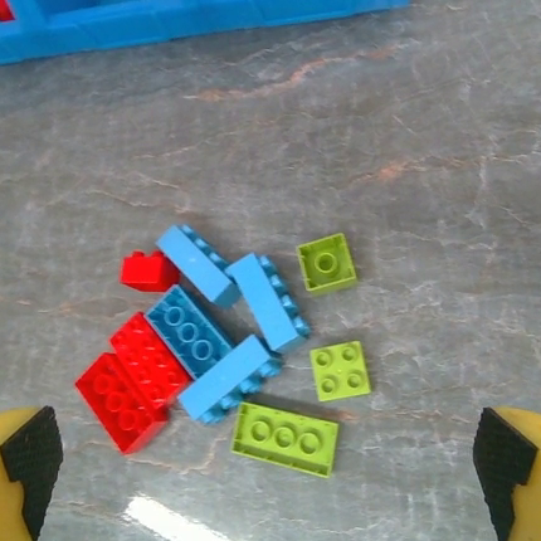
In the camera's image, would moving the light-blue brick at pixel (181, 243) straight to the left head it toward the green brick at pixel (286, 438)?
no
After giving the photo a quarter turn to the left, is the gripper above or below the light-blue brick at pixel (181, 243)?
above
